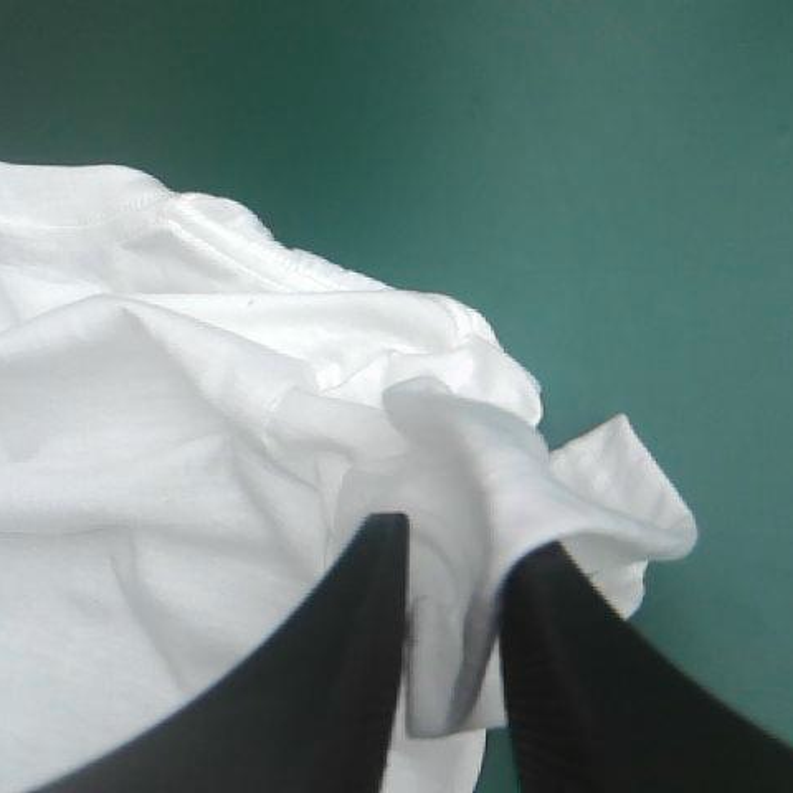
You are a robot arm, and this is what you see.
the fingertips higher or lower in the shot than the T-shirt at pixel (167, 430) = lower
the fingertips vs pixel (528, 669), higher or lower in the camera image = higher
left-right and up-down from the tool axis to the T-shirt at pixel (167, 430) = left by 8 cm; down by 3 cm
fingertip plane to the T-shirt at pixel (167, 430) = 10 cm
